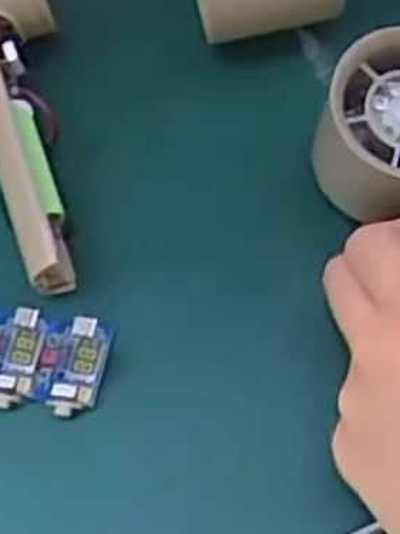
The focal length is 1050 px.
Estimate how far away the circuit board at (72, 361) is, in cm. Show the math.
Endpoints: (85, 316), (61, 418)
Actual span ≈ 3.6 cm
Apparent span = √((85 − 61)² + (418 − 316)²) = 105 px
Distance from the camera = focal length × actual span / apparent span = 1050 × 3.6 / 105 = 36.0 cm
